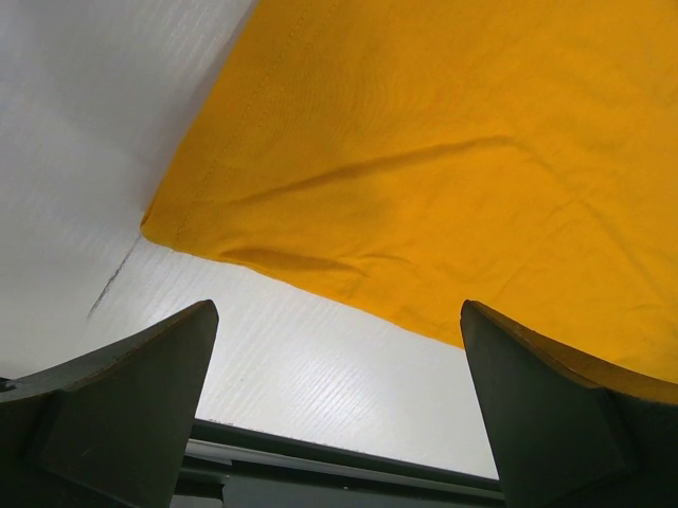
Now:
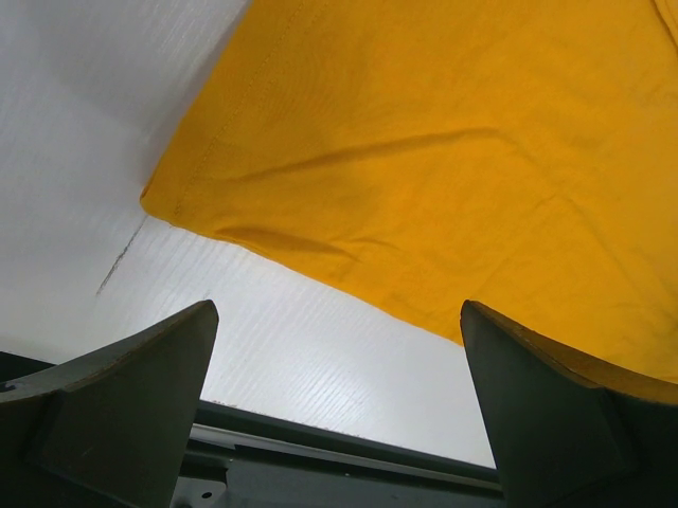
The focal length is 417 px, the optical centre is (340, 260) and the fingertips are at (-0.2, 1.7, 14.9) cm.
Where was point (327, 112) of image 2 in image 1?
[332, 128]
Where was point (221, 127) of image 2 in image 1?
[221, 150]
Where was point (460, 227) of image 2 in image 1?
[473, 237]
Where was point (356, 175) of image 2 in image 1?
[363, 190]
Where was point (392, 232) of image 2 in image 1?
[402, 246]
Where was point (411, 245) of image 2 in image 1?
[422, 257]
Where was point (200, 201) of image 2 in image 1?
[203, 225]
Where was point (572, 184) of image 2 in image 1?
[590, 189]
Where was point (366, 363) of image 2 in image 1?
[368, 378]
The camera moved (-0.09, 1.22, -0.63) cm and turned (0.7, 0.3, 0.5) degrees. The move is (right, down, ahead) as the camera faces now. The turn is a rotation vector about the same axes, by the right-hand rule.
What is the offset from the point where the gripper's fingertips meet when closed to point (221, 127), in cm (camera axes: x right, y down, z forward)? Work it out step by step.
In image 1: (221, 150)
Lens distortion: small
Corrected for the turn = (221, 150) rotated by (-0.7, -0.3, -0.5) degrees = (218, 156)
Parallax in y = 156 - 127 = 29 px
Pixels from centre = 156 - 260 = -104 px
Depth = (focal length * move down - pixels from centre * move ahead) / parallax = (417 * 1.22 - (-104) * (-0.63)) / 29 = (508.74 - 65.52) / 29 = 443.22 / 29 = 15.3 cm
Right of the camera = (x - centre x) * depth / focal length = (221 - 340) * 15.3 / 417 = -4.4 cm
Down from the camera = (y - centre y) * depth / focal length = (127 - 260) * 15.3 / 417 = -4.9 cm
Offset = (right, down, depth) - fingertips = (-4.4, -4.9, 15.3) - (-0.2, 1.7, 14.9) = (-4.2, -6.6, 0.4) cm
Between the fingers? no
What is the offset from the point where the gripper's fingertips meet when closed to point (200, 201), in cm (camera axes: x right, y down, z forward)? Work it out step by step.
In image 1: (203, 225)
Lens distortion: small
Corrected for the turn = (203, 225) rotated by (-0.7, -0.3, -0.5) degrees = (200, 231)
Parallax in y = 231 - 201 = 30 px
Pixels from centre = 231 - 260 = -29 px
Depth = (focal length * move down - pixels from centre * move ahead) / parallax = (417 * 1.22 - (-29) * (-0.63)) / 30 = (508.74 - 18.27) / 30 = 490.47 / 30 = 16.3 cm
Right of the camera = (x - centre x) * depth / focal length = (200 - 340) * 16.3 / 417 = -5.5 cm
Down from the camera = (y - centre y) * depth / focal length = (201 - 260) * 16.3 / 417 = -2.3 cm
Offset = (right, down, depth) - fingertips = (-5.5, -2.3, 16.3) - (-0.2, 1.7, 14.9) = (-5.3, -4.0, 1.4) cm
Between the fingers? no
